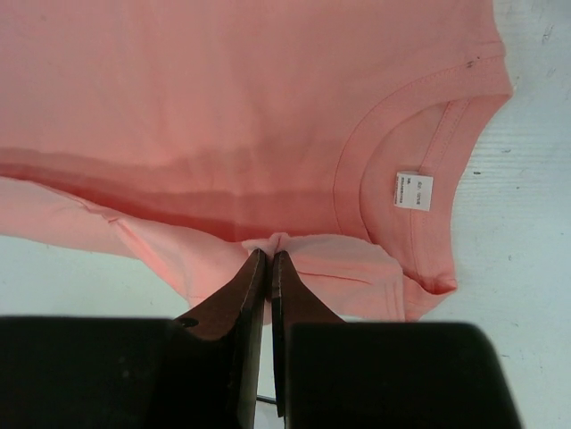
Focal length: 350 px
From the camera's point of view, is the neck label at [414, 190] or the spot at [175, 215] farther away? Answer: The spot at [175, 215] is the farther one.
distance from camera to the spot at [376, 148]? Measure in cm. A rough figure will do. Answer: I'd estimate 25 cm.
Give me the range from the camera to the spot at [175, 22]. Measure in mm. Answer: I'd estimate 244 mm.
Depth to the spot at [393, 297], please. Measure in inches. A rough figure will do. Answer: Maybe 11 in.
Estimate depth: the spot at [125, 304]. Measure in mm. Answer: It's about 429 mm away.
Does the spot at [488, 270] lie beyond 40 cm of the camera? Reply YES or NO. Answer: NO
